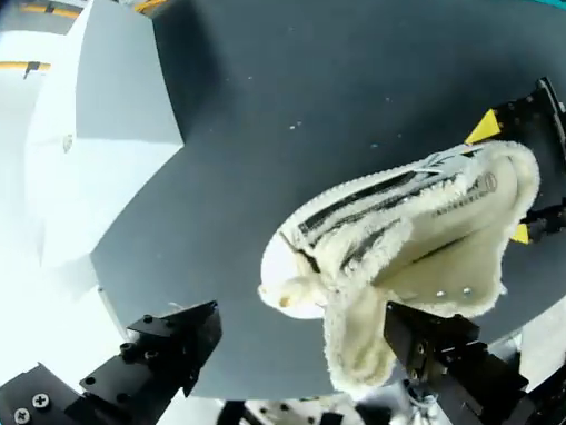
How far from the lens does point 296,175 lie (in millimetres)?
219

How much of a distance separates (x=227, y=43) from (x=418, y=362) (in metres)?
0.322

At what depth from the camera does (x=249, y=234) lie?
0.244 meters

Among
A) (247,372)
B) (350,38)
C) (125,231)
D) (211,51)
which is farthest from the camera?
(125,231)

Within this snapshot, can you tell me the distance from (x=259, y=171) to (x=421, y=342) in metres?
0.201

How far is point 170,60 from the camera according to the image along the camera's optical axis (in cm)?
25.0

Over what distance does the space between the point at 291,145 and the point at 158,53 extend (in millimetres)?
269

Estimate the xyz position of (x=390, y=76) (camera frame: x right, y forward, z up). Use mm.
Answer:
(96, 174, 128)

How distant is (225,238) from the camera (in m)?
0.256

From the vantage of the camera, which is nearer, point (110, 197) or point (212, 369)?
point (110, 197)

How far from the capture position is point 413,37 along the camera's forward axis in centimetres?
15.7

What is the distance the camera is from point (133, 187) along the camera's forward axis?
27.2 centimetres

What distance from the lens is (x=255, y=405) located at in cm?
128.8

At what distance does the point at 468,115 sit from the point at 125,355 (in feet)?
0.928

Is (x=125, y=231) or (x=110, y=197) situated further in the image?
(x=125, y=231)

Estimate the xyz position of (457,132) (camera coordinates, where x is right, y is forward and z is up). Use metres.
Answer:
(0.156, 0.161, 0.075)

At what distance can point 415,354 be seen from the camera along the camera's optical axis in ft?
0.217
